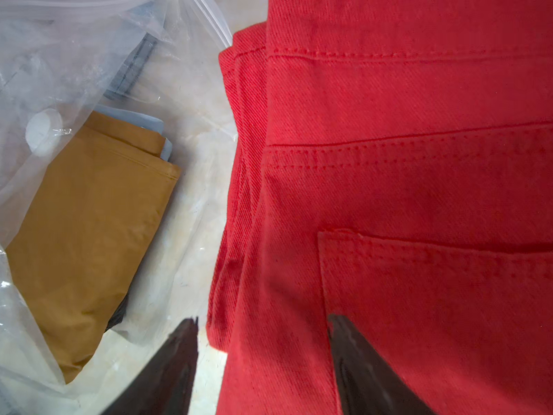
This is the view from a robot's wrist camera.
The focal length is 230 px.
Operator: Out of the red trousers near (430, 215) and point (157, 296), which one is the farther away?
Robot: Point (157, 296) sits farther back.
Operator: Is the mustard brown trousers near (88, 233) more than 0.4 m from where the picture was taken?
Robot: No.
